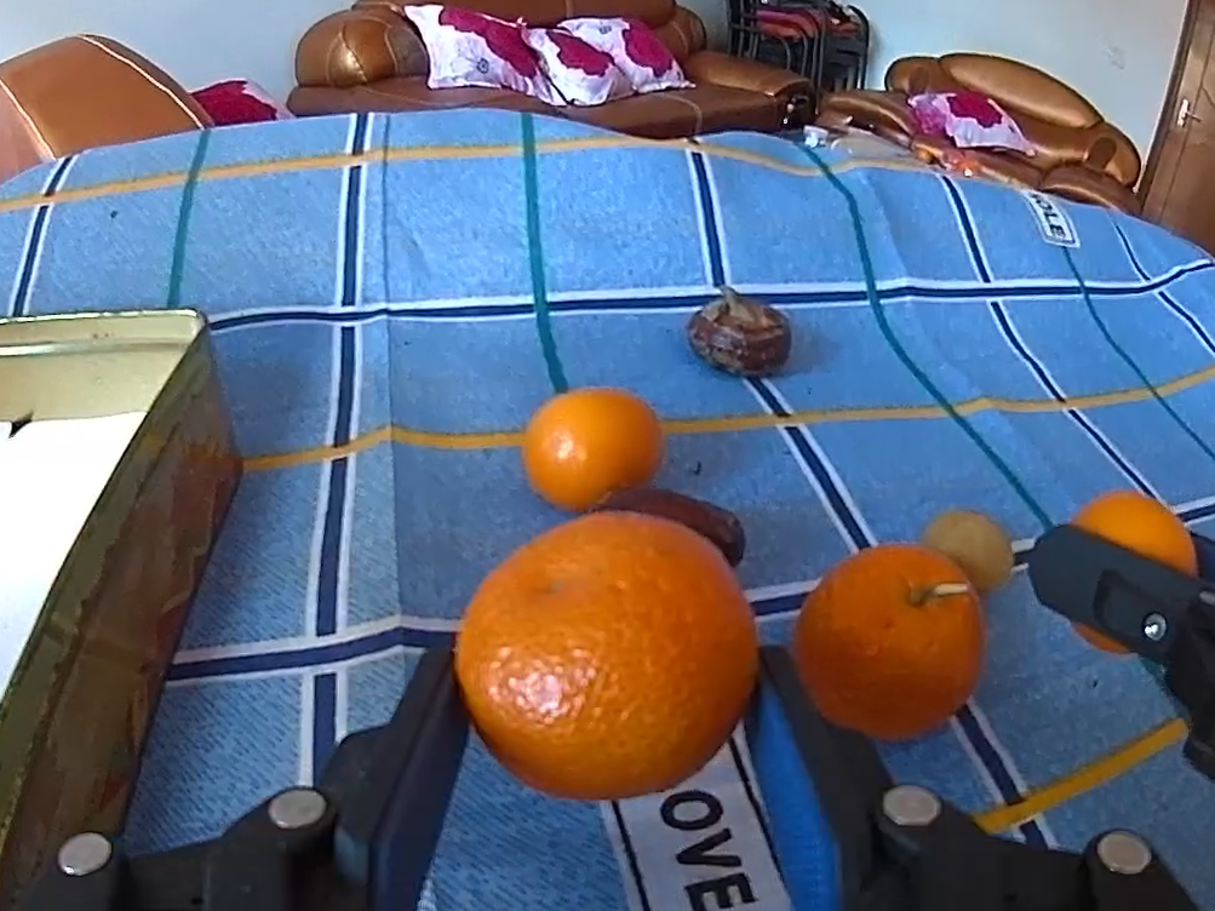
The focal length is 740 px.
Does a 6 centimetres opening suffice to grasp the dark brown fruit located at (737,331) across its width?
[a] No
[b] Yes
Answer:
[b]
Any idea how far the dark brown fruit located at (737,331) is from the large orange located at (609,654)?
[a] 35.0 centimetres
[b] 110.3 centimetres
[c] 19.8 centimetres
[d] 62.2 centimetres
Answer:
[c]
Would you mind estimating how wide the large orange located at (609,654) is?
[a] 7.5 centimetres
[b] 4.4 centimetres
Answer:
[b]
